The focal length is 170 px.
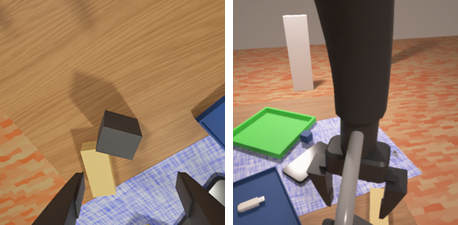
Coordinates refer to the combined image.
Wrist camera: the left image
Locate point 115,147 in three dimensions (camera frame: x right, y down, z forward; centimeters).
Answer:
(0.3, 4.0, 19.3)

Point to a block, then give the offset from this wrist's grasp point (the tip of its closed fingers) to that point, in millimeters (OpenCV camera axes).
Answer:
[118,135], offset (-8, -29, 46)

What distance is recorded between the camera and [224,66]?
7.81 inches

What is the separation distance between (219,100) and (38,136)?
0.240 m

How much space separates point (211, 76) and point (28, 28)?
0.693 ft

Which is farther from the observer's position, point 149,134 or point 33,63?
point 149,134

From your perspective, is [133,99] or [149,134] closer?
[133,99]

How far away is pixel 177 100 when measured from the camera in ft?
0.708

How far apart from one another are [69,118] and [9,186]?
1285mm

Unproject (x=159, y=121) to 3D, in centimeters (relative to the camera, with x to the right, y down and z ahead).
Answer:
(6.3, 1.2, 22.8)

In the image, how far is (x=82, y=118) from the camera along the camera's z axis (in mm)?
226

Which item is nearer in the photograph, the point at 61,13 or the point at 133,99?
the point at 61,13

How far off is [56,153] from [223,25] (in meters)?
0.258

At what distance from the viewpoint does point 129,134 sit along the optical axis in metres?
0.186

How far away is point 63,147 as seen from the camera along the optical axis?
245mm

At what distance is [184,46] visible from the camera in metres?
0.189

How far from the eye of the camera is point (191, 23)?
0.180 metres

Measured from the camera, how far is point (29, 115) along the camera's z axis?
22.4cm
